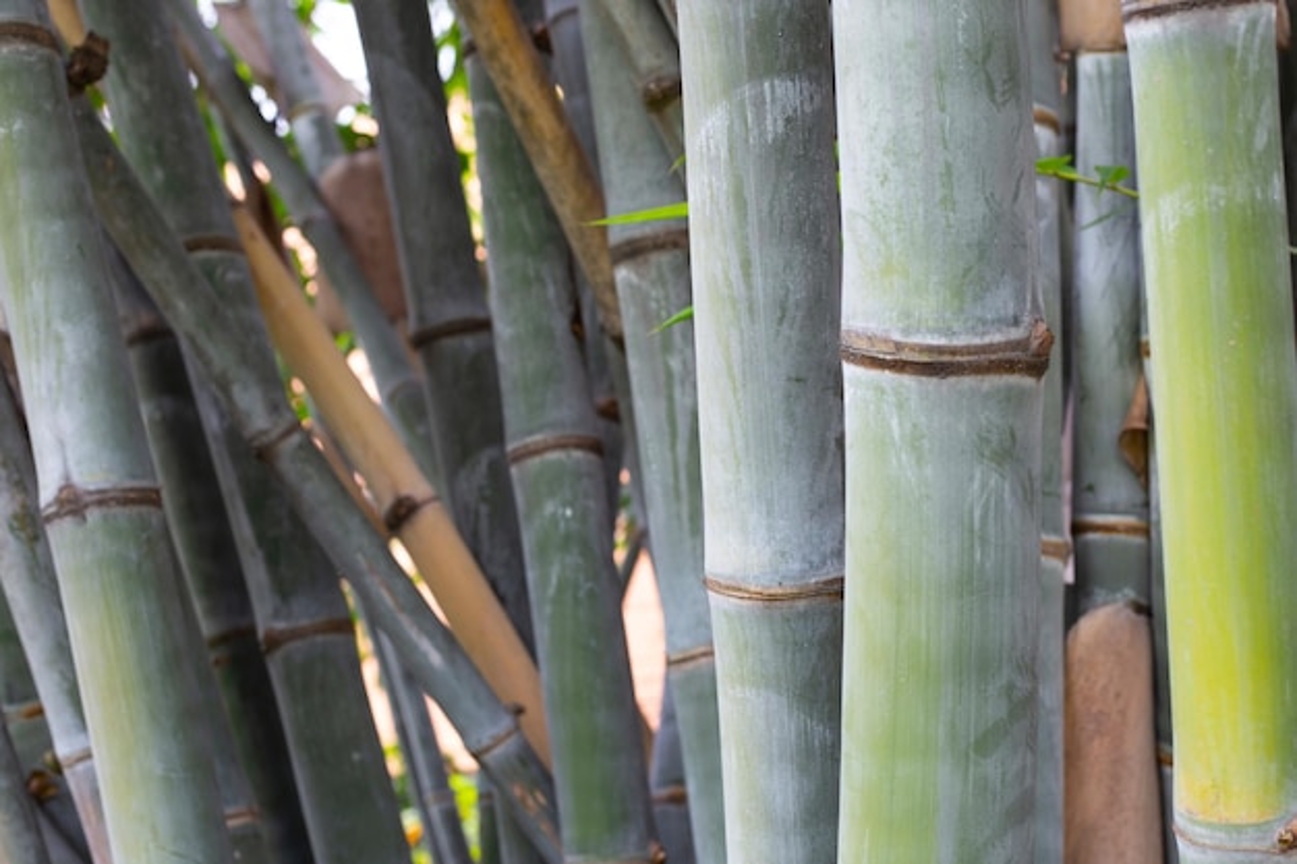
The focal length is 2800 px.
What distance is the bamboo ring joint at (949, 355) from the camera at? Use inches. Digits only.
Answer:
56.4
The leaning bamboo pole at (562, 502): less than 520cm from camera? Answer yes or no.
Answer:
Yes
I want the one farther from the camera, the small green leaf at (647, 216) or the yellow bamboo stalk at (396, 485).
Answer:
yellow bamboo stalk
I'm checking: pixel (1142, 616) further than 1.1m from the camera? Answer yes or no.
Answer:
Yes
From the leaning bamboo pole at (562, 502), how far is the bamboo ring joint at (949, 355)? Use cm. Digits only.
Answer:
70.9
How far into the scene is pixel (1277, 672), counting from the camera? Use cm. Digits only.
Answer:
148.4
